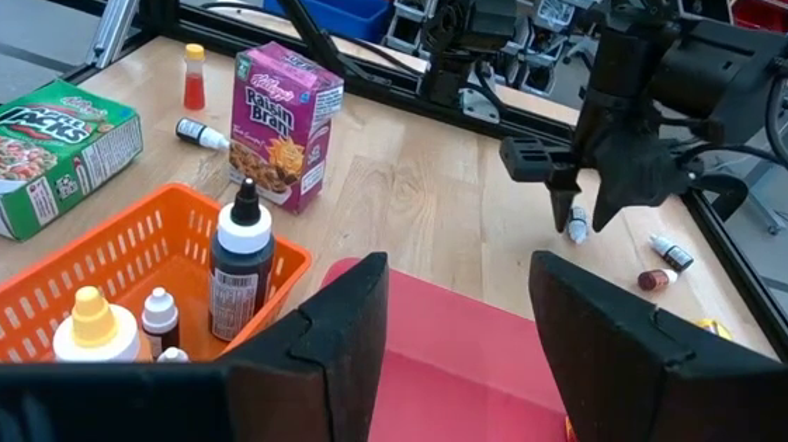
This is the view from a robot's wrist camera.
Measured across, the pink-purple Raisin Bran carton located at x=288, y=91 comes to 0.079 m.
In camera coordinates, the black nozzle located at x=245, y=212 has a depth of 0.235 m.
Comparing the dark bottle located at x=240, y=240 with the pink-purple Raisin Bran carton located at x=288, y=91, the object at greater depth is the pink-purple Raisin Bran carton.
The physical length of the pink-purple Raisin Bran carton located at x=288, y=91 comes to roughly 0.121 m.
